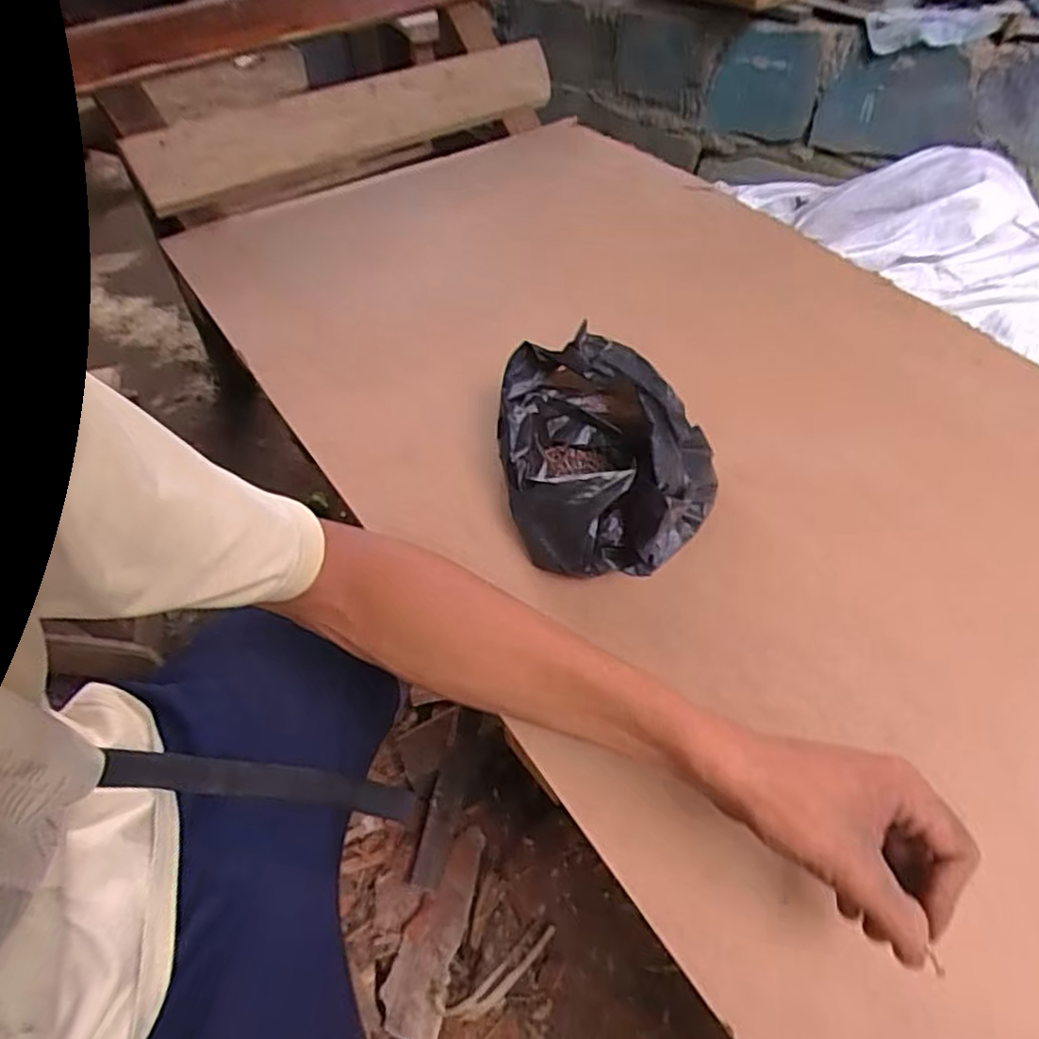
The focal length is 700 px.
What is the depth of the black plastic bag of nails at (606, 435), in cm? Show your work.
Edges: (584, 323), (584, 579)
Actual size ≈ 20.5 cm
Size in pixels = 579 − 323 = 256 px
Distance from the camera = focal length × actual size ÷ size in pixels = 700 × 20.5 ÷ 256 = 56.1 cm
